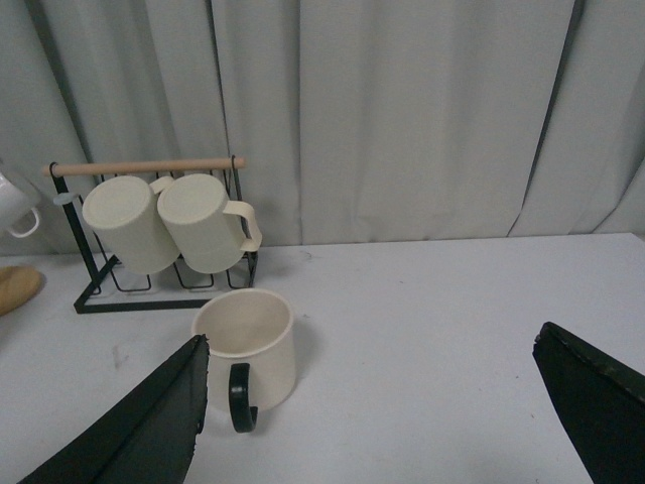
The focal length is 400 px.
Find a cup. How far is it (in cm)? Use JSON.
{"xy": [247, 323], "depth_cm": 43.3}
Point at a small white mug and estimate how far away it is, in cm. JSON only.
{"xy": [119, 209], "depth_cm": 42.4}
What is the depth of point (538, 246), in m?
0.634
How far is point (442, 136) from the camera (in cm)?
54.0
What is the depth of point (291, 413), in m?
0.382
